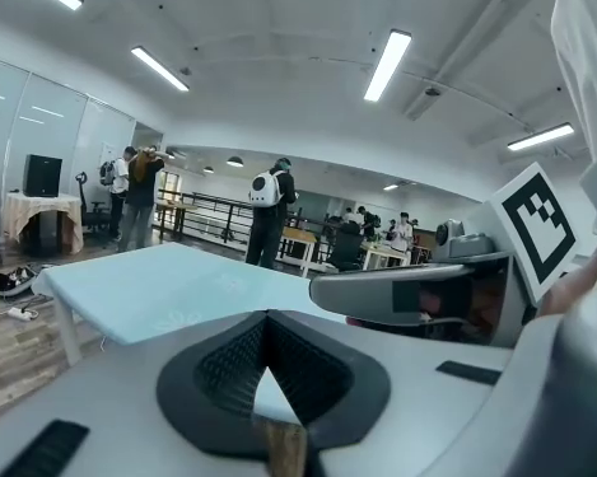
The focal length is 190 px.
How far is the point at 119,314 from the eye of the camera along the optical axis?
1.173ft

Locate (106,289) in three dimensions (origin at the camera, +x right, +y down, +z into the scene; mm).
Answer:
(-586, 180, 413)

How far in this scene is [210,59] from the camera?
2396 millimetres

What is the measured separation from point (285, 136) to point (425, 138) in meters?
2.77

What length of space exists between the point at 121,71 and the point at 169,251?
3.81 metres

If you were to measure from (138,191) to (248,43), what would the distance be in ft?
9.46

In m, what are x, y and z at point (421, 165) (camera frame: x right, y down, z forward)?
(2.417, -1.320, 3.341)

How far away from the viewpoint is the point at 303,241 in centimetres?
266.3

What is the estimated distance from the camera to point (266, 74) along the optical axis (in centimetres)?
290.0

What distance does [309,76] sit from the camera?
289.3 centimetres

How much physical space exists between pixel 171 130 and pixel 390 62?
447.7 centimetres

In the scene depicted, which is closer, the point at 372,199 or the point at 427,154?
the point at 427,154

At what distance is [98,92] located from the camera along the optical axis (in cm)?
149.4

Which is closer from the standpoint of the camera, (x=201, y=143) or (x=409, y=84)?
(x=409, y=84)

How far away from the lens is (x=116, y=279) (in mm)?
482

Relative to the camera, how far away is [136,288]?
49.3cm

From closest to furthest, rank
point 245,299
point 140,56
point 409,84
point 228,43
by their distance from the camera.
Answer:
point 245,299 < point 140,56 < point 228,43 < point 409,84

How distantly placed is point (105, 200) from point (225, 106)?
3.09 meters

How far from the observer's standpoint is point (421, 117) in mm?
3172

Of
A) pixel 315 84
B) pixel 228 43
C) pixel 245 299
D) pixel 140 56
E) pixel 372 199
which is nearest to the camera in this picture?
pixel 245 299

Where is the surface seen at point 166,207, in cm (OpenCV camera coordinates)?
(-254.8, -56.6, 312.5)

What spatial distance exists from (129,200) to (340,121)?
3.78 meters

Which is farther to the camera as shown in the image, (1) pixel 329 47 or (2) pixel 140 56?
(1) pixel 329 47
